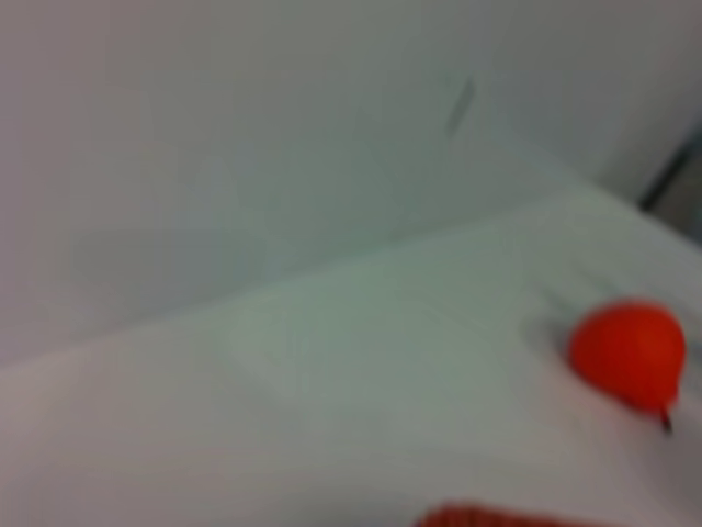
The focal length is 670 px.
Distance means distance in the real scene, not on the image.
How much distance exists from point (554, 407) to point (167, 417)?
27.9cm

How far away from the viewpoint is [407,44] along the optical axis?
0.435m

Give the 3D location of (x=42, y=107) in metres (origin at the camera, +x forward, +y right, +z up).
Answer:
(0.296, -0.132, 0.070)

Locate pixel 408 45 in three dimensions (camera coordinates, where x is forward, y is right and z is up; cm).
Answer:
(43.6, 4.2, 14.4)

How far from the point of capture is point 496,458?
0.432 meters

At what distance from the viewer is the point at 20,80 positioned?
281mm

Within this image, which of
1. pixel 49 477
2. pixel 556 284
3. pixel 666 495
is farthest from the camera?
pixel 556 284

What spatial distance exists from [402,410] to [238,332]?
0.121 m

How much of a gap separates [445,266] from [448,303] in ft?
0.197

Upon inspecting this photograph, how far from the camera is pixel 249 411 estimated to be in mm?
399

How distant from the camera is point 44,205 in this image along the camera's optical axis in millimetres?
327

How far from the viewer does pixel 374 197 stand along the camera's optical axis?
0.520 m

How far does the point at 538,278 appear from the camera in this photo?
0.651 metres

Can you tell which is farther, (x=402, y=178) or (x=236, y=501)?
(x=402, y=178)

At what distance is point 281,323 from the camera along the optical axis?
47.2cm

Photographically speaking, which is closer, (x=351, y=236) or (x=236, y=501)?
(x=236, y=501)

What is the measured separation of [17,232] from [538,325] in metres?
0.419

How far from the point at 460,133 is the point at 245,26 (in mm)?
253

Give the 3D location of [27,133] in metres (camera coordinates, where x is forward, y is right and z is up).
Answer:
(0.298, -0.139, 0.059)

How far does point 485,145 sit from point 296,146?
22.9 cm

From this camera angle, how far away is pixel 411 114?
19.13 inches

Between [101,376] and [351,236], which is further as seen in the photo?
[351,236]

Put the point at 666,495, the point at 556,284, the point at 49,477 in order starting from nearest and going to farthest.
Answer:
the point at 49,477 → the point at 666,495 → the point at 556,284
